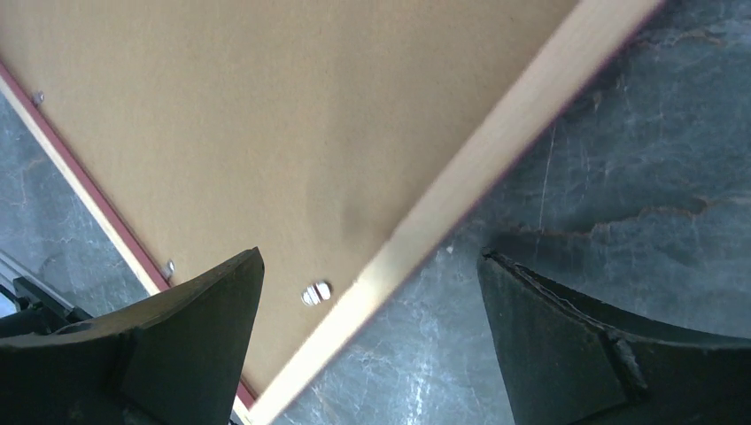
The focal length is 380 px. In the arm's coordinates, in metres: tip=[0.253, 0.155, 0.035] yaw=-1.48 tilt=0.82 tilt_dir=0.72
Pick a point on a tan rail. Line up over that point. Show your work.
Tan rail: at (479, 169)
Going straight down, the gripper lands at: (401, 239)
Gap right in the image: about 0.033 m
Gap up in the image: about 0.033 m
Image right, in the arm's axes = (cos(yaw), sin(yaw)) = (cos(-1.48), sin(-1.48)) = (0.091, -0.996)
Image up, in the arm's axes = (-sin(yaw), cos(yaw)) = (0.996, 0.091)
Move = gap right * image right + gap up * image up = 0.033 * (0.091, -0.996) + 0.033 * (0.996, 0.091) = (0.036, -0.030) m
New position = tip + move = (0.253, 0.155) + (0.036, -0.030) = (0.289, 0.125) m
Length of the move = sqrt(0.036^2 + (-0.030)^2) = 0.047 m
Lined up already (within 0.02 m)? 0.047 >= 0.02, so no
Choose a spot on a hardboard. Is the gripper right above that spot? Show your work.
Hardboard: at (267, 116)
Going straight down, the gripper lands at: (401, 239)
Gap right in the image: about -0.080 m
Gap up in the image: about 0.052 m
Image right, in the arm's axes = (cos(yaw), sin(yaw)) = (cos(-1.48), sin(-1.48)) = (0.091, -0.996)
Image up, in the arm's axes = (-sin(yaw), cos(yaw)) = (0.996, 0.091)
Move = gap right * image right + gap up * image up = -0.080 * (0.091, -0.996) + 0.052 * (0.996, 0.091) = (0.045, 0.084) m
New position = tip + move = (0.253, 0.155) + (0.045, 0.084) = (0.298, 0.239) m
Length of the move = sqrt(0.045^2 + 0.084^2) = 0.095 m
Lined up (within 0.02 m)? 0.095 >= 0.02, so no
